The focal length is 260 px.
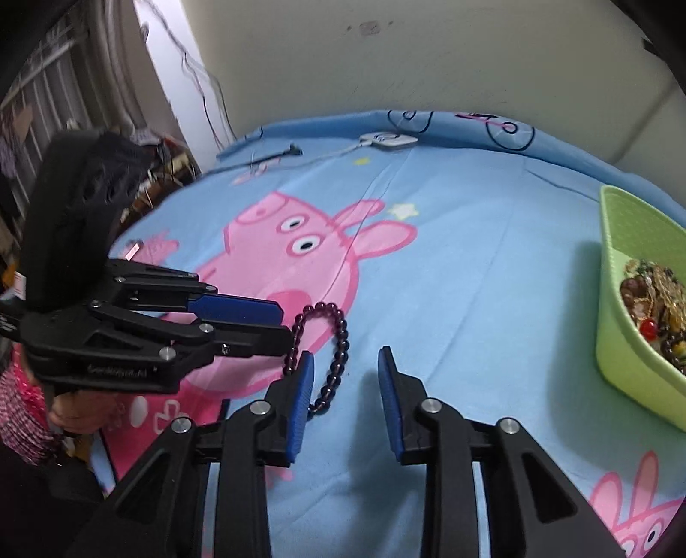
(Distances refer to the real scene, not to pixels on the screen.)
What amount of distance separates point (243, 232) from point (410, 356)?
22.0cm

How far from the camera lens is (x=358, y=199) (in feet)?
0.836

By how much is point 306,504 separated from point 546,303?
0.174m

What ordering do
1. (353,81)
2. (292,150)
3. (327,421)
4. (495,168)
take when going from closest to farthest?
(327,421) < (495,168) < (353,81) < (292,150)

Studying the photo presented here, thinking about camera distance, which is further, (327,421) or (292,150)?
(292,150)

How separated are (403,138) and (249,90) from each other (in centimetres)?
45.4

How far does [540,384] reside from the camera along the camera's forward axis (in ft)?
0.334

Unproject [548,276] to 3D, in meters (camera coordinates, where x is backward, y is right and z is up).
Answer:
(-0.142, 0.139, 0.012)

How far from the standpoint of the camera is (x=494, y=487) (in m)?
0.051

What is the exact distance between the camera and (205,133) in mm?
603

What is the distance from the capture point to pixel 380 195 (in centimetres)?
25.2

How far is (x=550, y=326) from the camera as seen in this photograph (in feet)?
0.395

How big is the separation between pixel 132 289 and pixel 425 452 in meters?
0.156

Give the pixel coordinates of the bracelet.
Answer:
[332, 343]

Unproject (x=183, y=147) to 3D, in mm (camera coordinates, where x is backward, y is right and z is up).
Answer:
(-585, -479, 434)

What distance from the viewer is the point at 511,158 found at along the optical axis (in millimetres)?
248

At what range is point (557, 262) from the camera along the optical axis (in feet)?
0.484

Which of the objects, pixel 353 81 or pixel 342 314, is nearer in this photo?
pixel 342 314

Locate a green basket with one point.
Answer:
(618, 343)
